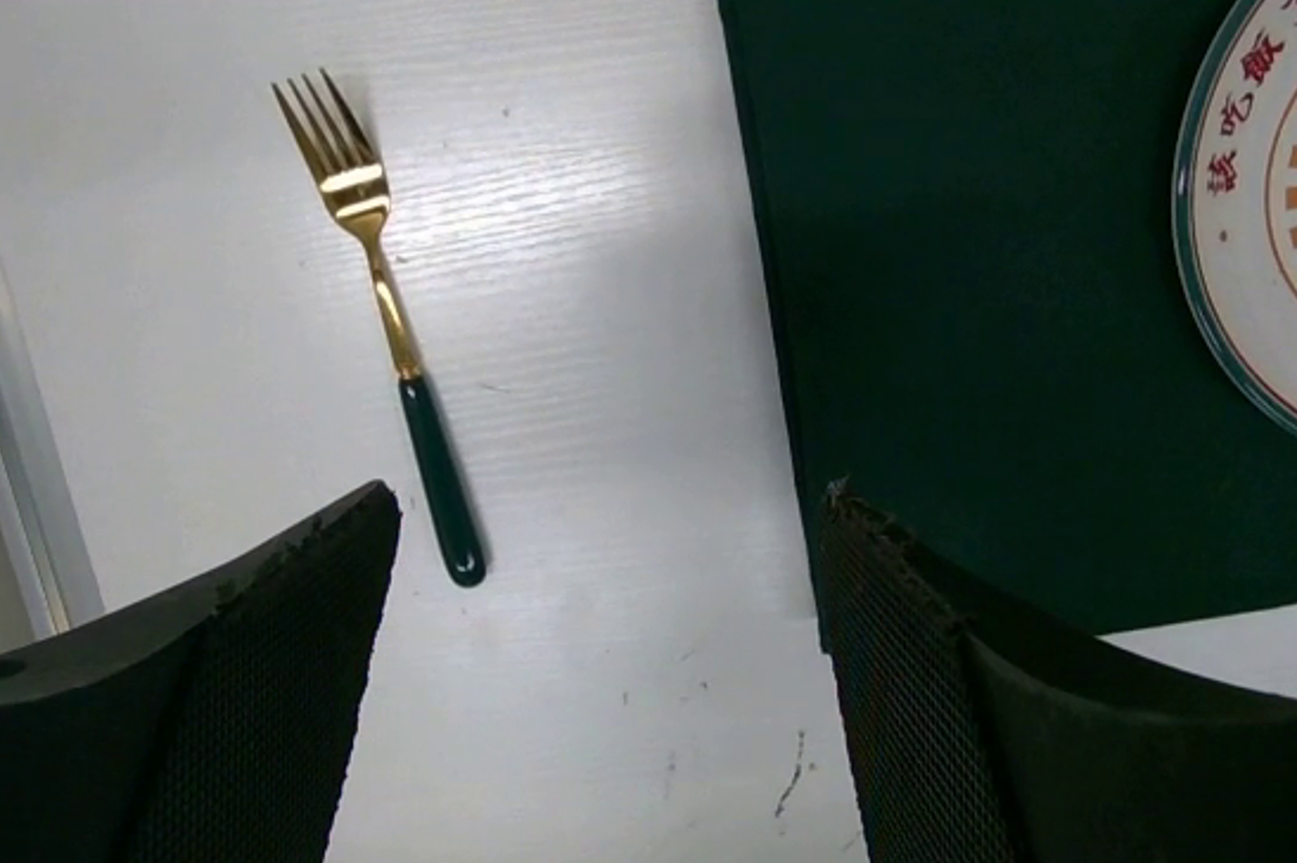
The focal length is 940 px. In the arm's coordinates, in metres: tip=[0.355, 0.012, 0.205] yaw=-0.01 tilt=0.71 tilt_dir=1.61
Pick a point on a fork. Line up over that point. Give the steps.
Fork: pixel (340, 157)
Spot straight below the gripper: (647, 348)
Error right in the image ~ -0.108 m
Error up in the image ~ 0.067 m
Image right, in the arm's axes = (cos(yaw), sin(yaw)) = (cos(-0.01), sin(-0.01)) = (1.000, -0.010)
Image up, in the arm's axes = (-sin(yaw), cos(yaw)) = (0.010, 1.000)
Move = error right * image right + error up * image up = -0.108 * (1.000, -0.010) + 0.067 * (0.010, 1.000) = (-0.107, 0.068) m
Goal = tip + move = (0.355, 0.012) + (-0.107, 0.068) = (0.248, 0.080) m
Distance to move = sqrt((-0.107)**2 + 0.068**2) = 0.127 m
Already lined up (within 0.02 m)? 0.127 >= 0.02, so no
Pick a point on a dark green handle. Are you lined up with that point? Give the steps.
Dark green handle: pixel (456, 532)
Spot straight below the gripper: (647, 348)
Error right in the image ~ -0.070 m
Error up in the image ~ -0.070 m
Image right, in the arm's axes = (cos(yaw), sin(yaw)) = (cos(-0.01), sin(-0.01)) = (1.000, -0.010)
Image up, in the arm's axes = (-sin(yaw), cos(yaw)) = (0.010, 1.000)
Move = error right * image right + error up * image up = -0.070 * (1.000, -0.010) + (-0.070) * (0.010, 1.000) = (-0.071, -0.069) m
Goal = tip + move = (0.355, 0.012) + (-0.071, -0.069) = (0.284, -0.057) m
Distance to move = sqrt((-0.071)**2 + (-0.069)**2) = 0.099 m
Lined up (within 0.02 m)? 0.099 >= 0.02, so no
